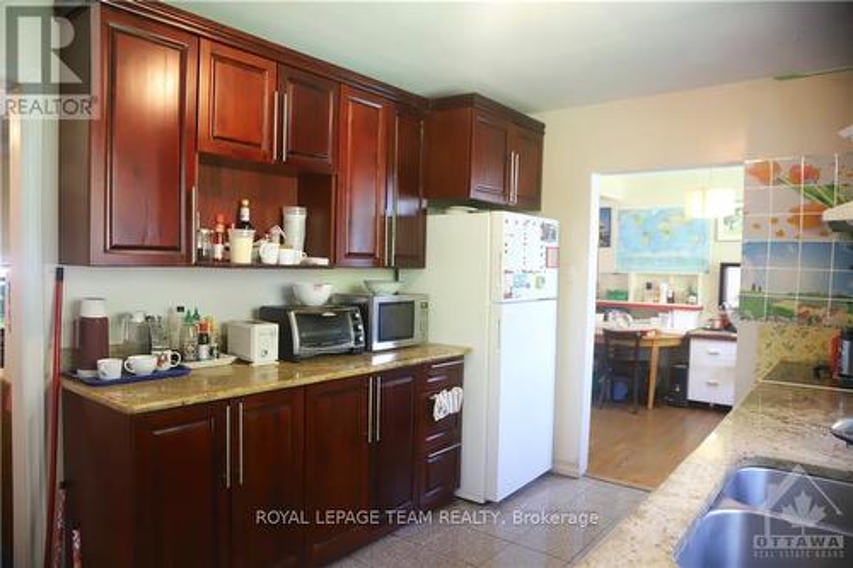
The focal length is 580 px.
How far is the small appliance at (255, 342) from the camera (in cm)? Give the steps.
Edge pixels: (225, 342), (278, 342)
Physical size ≈ 24.1 cm
Size in the image = 278 − 225 = 53 px
Distance = focal length × physical size ÷ size in the image = 580 × 24.1 ÷ 53 = 263.7 cm
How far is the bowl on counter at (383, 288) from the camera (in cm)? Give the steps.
Edge pixels: (364, 285), (403, 285)
Physical size ≈ 22.5 cm
Size in the image = 403 − 364 = 39 px
Distance = focal length × physical size ÷ size in the image = 580 × 22.5 ÷ 39 = 334.6 cm
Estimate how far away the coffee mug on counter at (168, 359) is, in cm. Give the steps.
Edge pixels: (151, 353), (180, 353)
Physical size ≈ 11.8 cm
Size in the image = 180 − 151 = 29 px
Distance = focal length × physical size ÷ size in the image = 580 × 11.8 ÷ 29 = 236.0 cm
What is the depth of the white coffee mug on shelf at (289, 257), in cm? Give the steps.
Edge pixels: (278, 256), (303, 256)
Physical size ≈ 12.0 cm
Size in the image = 303 − 278 = 25 px
Distance = focal length × physical size ÷ size in the image = 580 × 12.0 ÷ 25 = 278.4 cm
